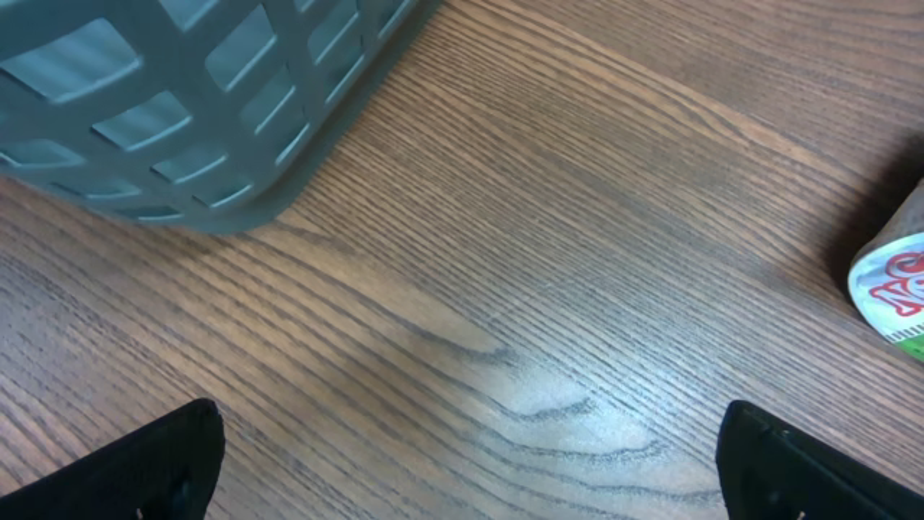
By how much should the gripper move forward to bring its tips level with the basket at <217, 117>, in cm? 6.1 centimeters from the fingertips.
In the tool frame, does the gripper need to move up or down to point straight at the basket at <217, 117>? Move up.
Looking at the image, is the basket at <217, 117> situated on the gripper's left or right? The answer is left.
